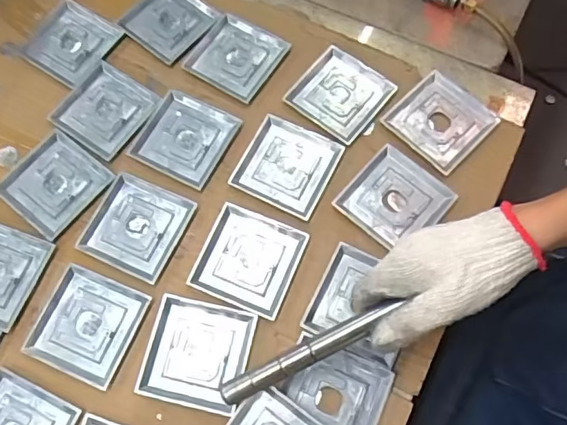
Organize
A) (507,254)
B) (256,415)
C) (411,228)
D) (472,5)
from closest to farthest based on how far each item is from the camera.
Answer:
(507,254) → (256,415) → (411,228) → (472,5)

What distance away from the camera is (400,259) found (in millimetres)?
390

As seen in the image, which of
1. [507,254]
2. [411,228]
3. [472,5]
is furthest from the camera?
[472,5]

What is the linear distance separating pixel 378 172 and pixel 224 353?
23.0cm

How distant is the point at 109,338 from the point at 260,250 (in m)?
0.160

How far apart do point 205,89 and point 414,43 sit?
23.7cm

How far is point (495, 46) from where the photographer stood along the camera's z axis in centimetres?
56.2

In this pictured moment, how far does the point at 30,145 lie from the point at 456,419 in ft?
1.668

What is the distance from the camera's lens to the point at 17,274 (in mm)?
493

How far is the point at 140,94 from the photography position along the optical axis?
1.837 ft

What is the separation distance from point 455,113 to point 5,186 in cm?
47.1

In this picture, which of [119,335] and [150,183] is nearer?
[119,335]

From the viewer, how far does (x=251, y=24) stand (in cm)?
57.9

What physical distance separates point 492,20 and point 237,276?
0.393 m

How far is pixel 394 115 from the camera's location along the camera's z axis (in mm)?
532

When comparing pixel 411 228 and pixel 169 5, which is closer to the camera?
pixel 411 228

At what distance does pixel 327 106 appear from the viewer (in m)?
0.538

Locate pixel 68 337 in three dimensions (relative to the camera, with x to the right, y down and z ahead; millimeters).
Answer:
(-198, 115, 469)

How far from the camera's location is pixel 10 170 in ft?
1.753

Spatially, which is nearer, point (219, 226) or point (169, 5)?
point (219, 226)

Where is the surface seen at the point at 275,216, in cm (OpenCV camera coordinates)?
(-0.7, 0.4, 50.0)

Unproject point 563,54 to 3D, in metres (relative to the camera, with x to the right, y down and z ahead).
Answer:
(0.746, -0.422, 1.361)

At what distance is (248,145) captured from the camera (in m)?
0.527
